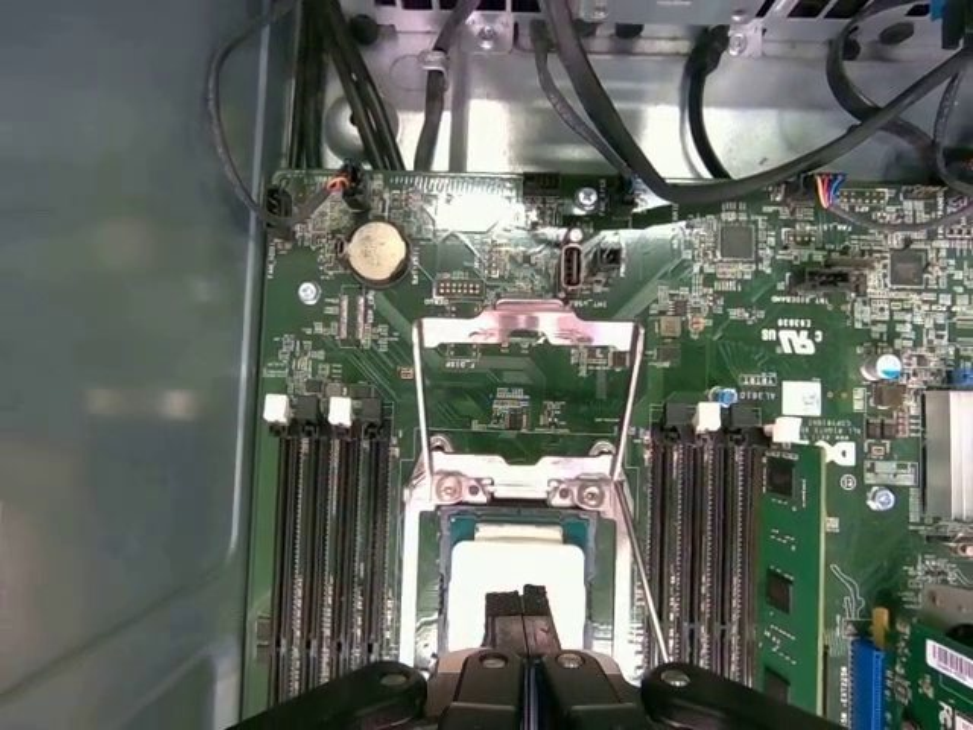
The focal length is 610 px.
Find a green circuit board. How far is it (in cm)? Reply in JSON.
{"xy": [768, 303], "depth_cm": 20.4}
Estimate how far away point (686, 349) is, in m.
0.204
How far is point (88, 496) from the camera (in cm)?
12.6
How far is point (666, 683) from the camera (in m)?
0.100
